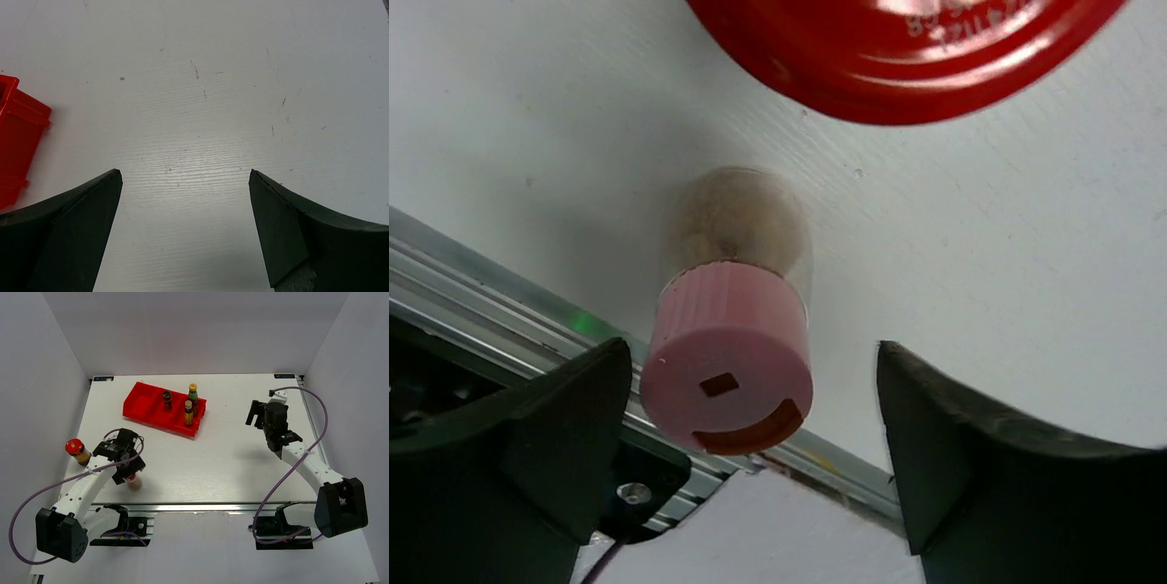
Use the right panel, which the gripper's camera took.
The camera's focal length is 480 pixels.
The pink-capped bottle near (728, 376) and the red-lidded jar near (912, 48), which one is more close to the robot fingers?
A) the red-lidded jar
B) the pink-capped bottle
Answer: B
